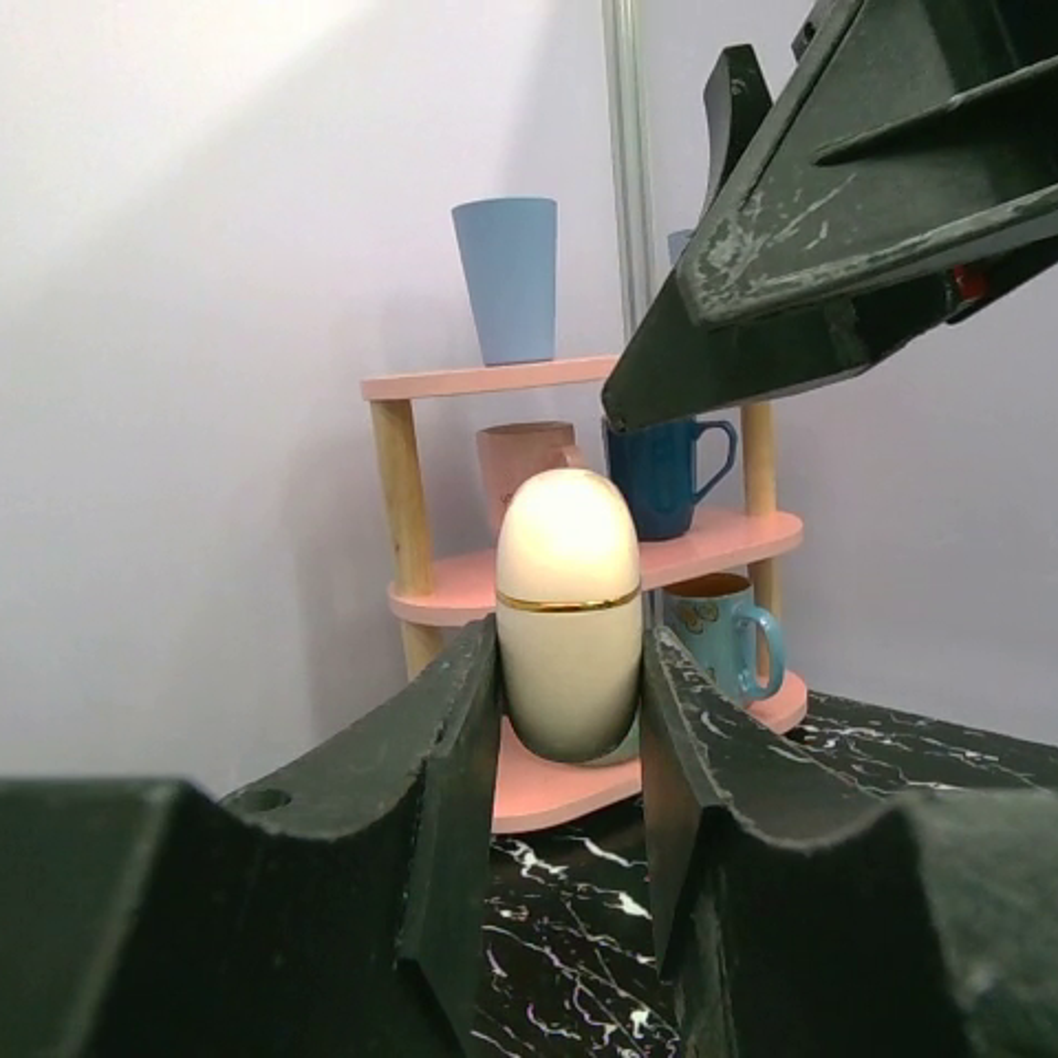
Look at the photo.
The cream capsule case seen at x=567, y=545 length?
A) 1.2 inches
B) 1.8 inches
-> B)
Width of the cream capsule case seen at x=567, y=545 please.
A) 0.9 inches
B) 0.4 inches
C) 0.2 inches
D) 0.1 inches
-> A)
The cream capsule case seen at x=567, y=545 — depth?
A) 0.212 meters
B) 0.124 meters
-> B)
